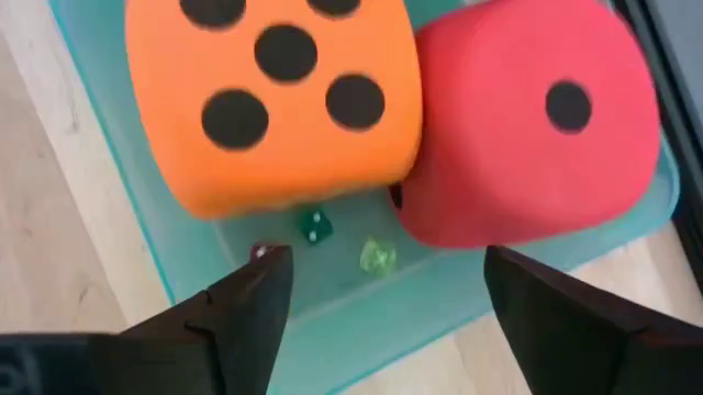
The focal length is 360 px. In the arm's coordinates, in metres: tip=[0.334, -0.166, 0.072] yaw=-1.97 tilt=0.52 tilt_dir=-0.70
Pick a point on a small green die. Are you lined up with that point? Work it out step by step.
Small green die: pixel (313, 221)
Where the gripper would land: (351, 254)
Gap right in the picture: about -0.020 m
Gap up in the picture: about 0.016 m
Picture right, in the arm's axes = (cos(yaw), sin(yaw)) = (cos(-1.97), sin(-1.97)) = (-0.389, -0.921)
Picture up, in the arm's axes = (-sin(yaw), cos(yaw)) = (0.921, -0.389)
Move = gap right * picture right + gap up * picture up = -0.020 * (-0.389, -0.921) + 0.016 * (0.921, -0.389) = (0.023, 0.012) m
Goal = tip + move = (0.334, -0.166) + (0.023, 0.012) = (0.357, -0.154) m
Length of the move = sqrt(0.023^2 + 0.012^2) = 0.026 m
Lined up (within 0.02 m)? 0.026 >= 0.02, so no
